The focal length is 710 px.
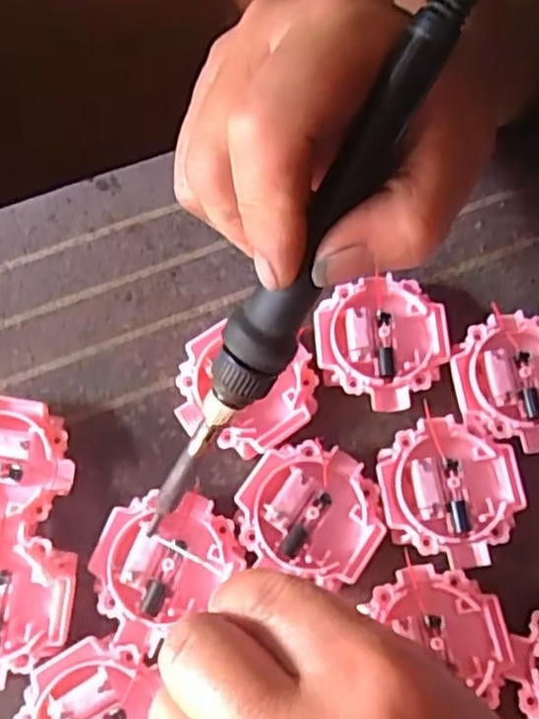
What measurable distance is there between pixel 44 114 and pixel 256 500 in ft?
2.131

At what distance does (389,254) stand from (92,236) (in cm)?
16.5

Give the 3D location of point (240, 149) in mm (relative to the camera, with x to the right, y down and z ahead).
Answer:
(-7, -51, 174)

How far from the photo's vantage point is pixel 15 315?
0.299 m

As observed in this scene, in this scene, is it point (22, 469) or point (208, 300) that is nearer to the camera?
point (22, 469)

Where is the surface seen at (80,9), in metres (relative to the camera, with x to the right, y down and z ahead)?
(-0.184, -0.341, 0.694)

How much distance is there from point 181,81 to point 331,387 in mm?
625

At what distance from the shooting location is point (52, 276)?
0.304 meters

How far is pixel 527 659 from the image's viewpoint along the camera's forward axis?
24.8 cm

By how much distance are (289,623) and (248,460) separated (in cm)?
10.0

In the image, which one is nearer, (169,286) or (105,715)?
(105,715)

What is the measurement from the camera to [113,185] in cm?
31.7

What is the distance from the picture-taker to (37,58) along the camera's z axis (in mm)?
722

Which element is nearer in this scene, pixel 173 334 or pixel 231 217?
pixel 231 217

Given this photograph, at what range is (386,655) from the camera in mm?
167

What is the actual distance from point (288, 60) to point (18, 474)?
17.8 cm

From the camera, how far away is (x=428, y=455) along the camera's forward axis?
0.268 metres

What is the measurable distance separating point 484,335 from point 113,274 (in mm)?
156

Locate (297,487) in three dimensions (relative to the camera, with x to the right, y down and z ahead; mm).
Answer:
(10, 47, 263)

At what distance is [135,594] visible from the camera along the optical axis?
9.99 inches

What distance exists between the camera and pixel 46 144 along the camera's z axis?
2.636 feet

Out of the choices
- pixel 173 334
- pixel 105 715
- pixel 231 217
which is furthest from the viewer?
pixel 173 334

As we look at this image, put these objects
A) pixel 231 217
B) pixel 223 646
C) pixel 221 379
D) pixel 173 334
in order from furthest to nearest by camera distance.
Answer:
pixel 173 334 → pixel 221 379 → pixel 231 217 → pixel 223 646
